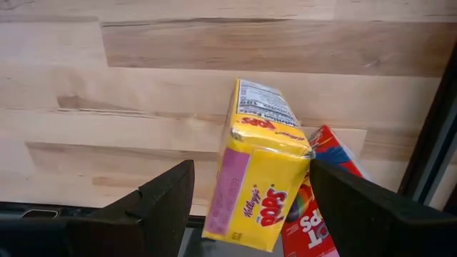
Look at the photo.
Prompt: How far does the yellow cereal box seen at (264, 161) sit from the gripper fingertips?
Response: The yellow cereal box seen at (264, 161) is 0.3in away.

